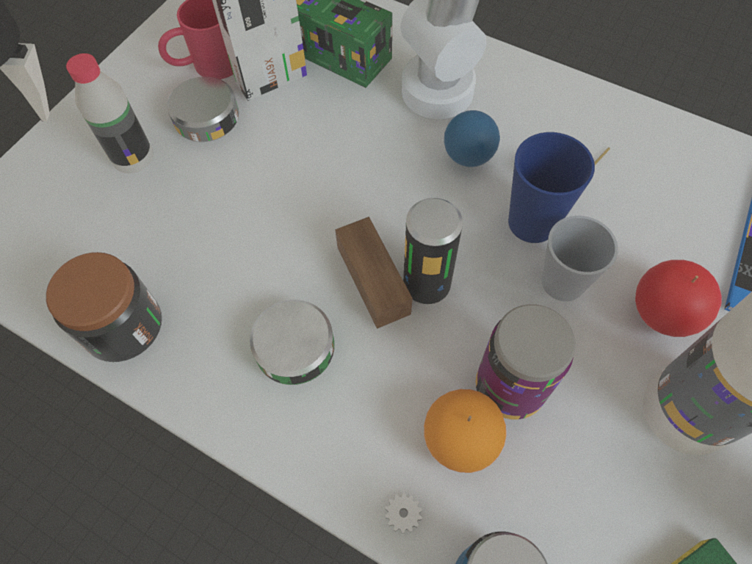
Prompt: 0.03 m wide hole, the ball located at <471, 138> pass or not
Response: No

Prompt: What gripper opening do I need for the cup located at <578, 253>? Tell me briefly.
Response: Probably around 0.090 m.

Prompt: What's the distance to the mug located at <199, 40> from the camera position? Tell me briefly.
Response: Depth: 0.802 m.

Prompt: How far does the box located at <346, 37> lie from the point of view of this shot? Answer in a sentence.
Response: It's about 0.789 m away.

Prompt: Compute the norm of the vector from the cup located at <578, 253> to the mug located at <199, 40>. Tell me briefly.
Response: Estimated: 0.532 m.

